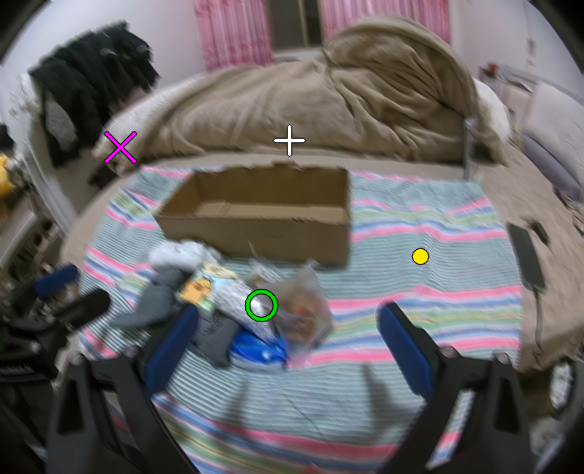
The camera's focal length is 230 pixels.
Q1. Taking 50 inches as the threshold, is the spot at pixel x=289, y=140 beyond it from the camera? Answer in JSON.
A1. {"result": false}

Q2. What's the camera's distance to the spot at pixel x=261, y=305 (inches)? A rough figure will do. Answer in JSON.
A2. {"result_in": 8}

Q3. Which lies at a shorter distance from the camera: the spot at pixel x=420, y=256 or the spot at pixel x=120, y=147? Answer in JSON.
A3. {"result": "spot at pixel x=420, y=256"}

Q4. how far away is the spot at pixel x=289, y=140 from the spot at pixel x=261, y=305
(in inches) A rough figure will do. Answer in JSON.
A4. {"result_in": 18}

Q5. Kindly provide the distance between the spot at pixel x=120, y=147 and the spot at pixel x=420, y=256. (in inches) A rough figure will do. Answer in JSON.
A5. {"result_in": 35}

